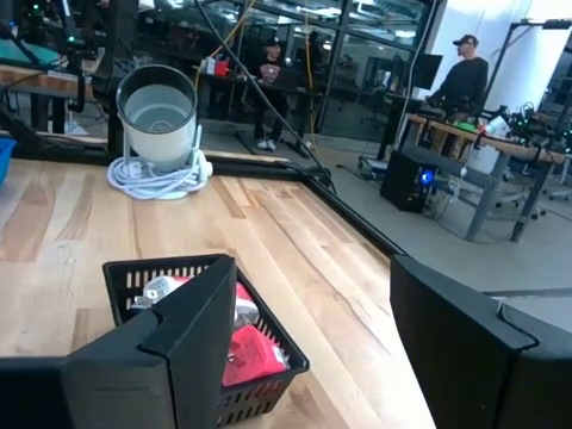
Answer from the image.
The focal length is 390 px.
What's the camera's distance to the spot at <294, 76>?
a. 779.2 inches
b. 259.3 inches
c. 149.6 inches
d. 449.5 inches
c.
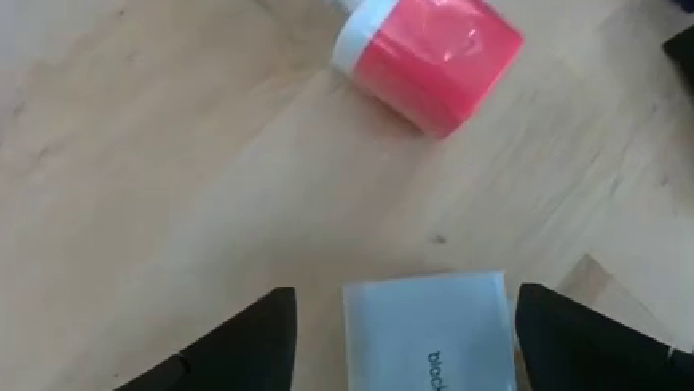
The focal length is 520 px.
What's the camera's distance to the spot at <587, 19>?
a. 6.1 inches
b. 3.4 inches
a.
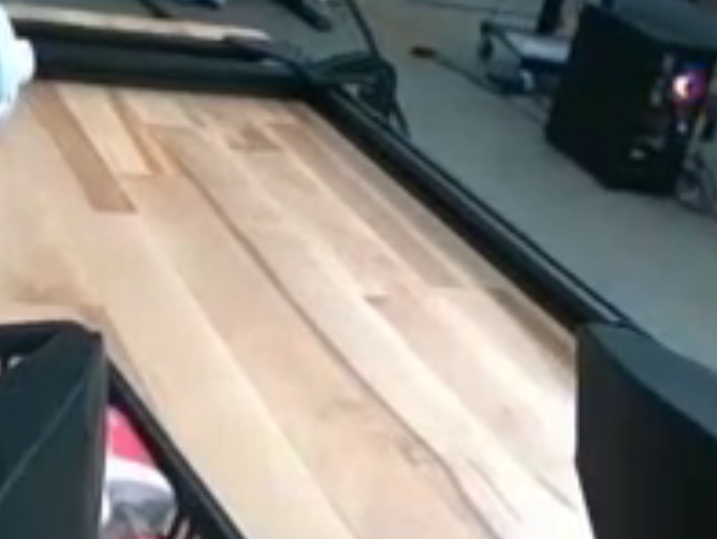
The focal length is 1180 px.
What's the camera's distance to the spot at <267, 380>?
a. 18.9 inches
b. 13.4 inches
a.
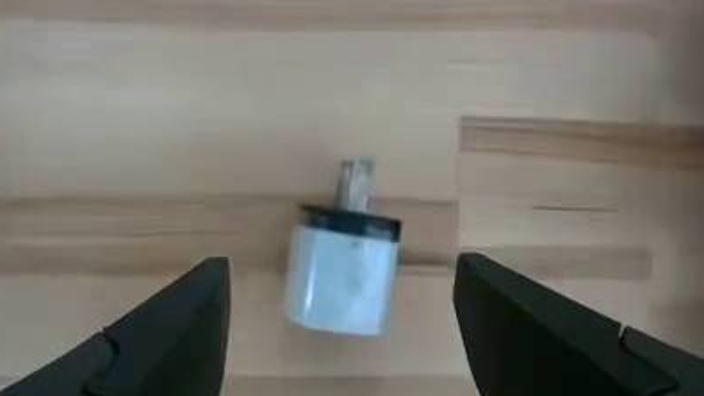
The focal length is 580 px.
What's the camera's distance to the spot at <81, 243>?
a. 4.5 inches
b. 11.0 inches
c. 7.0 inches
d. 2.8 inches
c.
